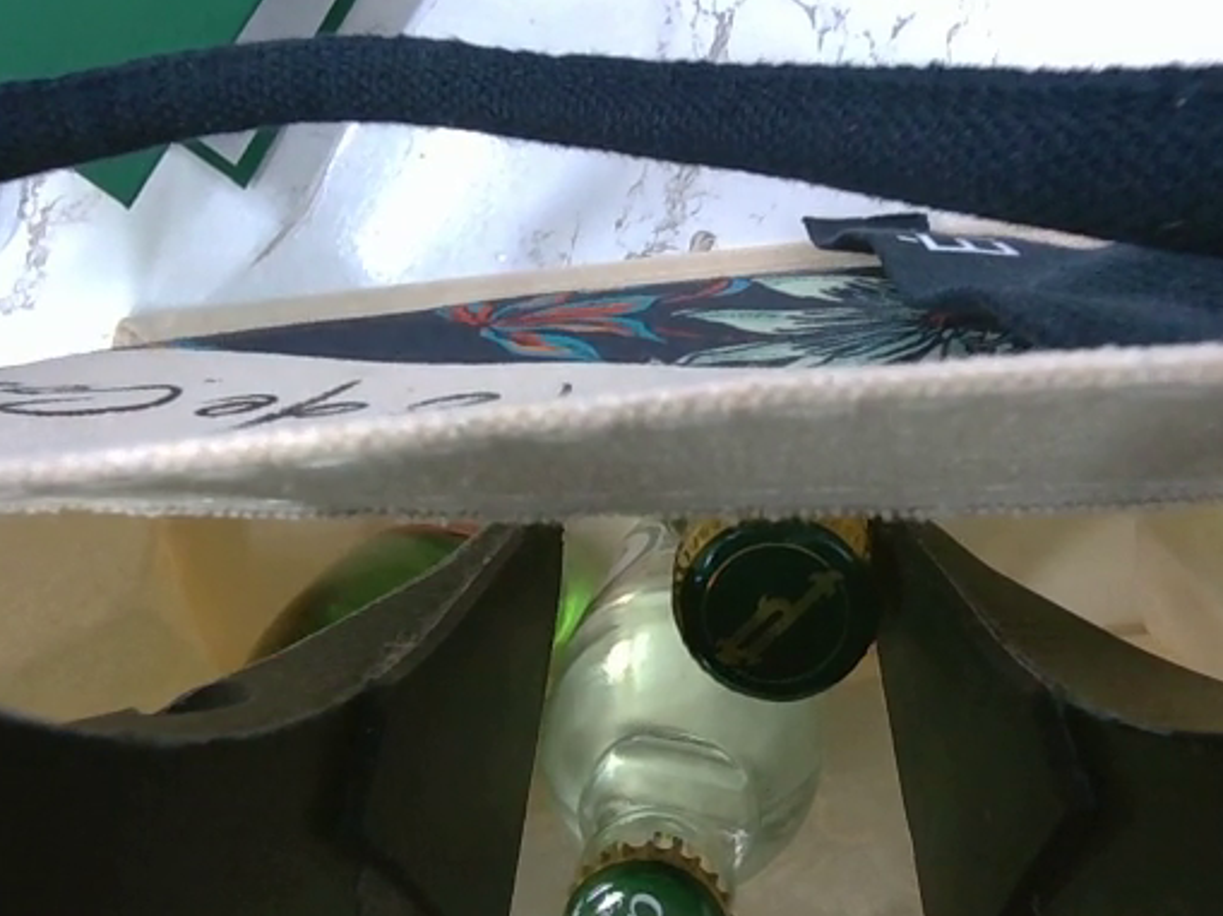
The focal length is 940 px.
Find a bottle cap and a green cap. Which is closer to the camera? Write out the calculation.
Bottle cap: pixel (779, 602), depth ≈ 11.9 cm
Green cap: pixel (640, 912), depth ≈ 14.8 cm
Comparison: 11.9 < 14.8
Closer: bottle cap
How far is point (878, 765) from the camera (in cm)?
26.0
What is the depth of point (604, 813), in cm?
16.9
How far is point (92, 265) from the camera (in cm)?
31.0
